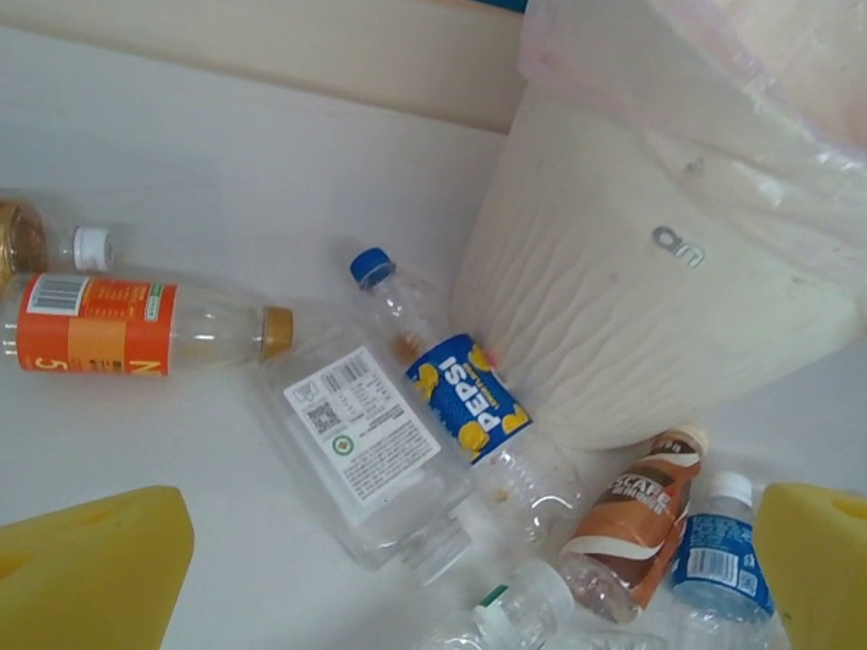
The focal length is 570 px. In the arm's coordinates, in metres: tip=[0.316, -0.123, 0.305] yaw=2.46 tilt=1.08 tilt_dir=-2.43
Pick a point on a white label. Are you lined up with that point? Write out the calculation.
White label: pixel (361, 434)
Spot straight below the gripper: (317, 641)
Gap right in the picture ≈ 0.007 m
Gap up in the picture ≈ 0.105 m
Picture right, in the arm's axes = (cos(yaw), sin(yaw)) = (cos(2.46), sin(2.46)) = (-0.777, 0.630)
Picture up, in the arm's axes = (-sin(yaw), cos(yaw)) = (-0.630, -0.777)
Move = gap right × picture right + gap up × picture up = 0.007 × (-0.777, 0.630) + 0.105 × (-0.630, -0.777) = (-0.072, -0.077) m
Target = tip + move = (0.316, -0.123) + (-0.072, -0.077) = (0.244, -0.200) m
Distance to move = √((-0.072)² + (-0.077)²) = 0.105 m
Lined up (within 0.02 m)? 0.105 ≥ 0.02, so no
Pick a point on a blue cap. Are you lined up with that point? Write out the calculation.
Blue cap: pixel (372, 266)
Spot straight below the gripper: (317, 641)
Gap right in the picture ≈ 0.002 m
Gap up in the picture ≈ 0.232 m
Picture right, in the arm's axes = (cos(yaw), sin(yaw)) = (cos(2.46), sin(2.46)) = (-0.777, 0.630)
Picture up, in the arm's axes = (-sin(yaw), cos(yaw)) = (-0.630, -0.777)
Move = gap right × picture right + gap up × picture up = 0.002 × (-0.777, 0.630) + 0.232 × (-0.630, -0.777) = (-0.148, -0.179) m
Target = tip + move = (0.316, -0.123) + (-0.148, -0.179) = (0.168, -0.302) m
Distance to move = √((-0.148)² + (-0.179)²) = 0.232 m
Lined up (within 0.02 m)? 0.232 ≥ 0.02, so no
